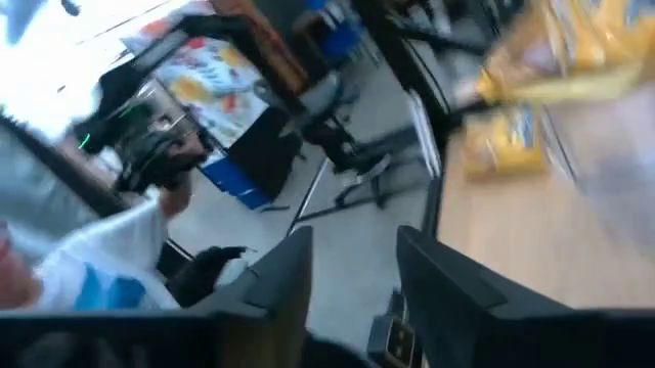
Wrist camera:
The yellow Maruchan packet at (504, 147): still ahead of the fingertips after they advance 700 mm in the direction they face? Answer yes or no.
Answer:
No
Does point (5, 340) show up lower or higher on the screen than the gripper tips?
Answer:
Point (5, 340) is lower in the picture.
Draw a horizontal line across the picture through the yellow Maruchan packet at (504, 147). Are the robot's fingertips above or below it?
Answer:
In the picture, the robot's fingertips are below the yellow Maruchan packet at (504, 147).
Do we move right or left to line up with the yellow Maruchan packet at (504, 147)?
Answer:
The answer is right.
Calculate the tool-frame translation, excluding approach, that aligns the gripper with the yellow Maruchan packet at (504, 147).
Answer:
It's 243 mm to the right and 62 mm down in the gripper's frame.
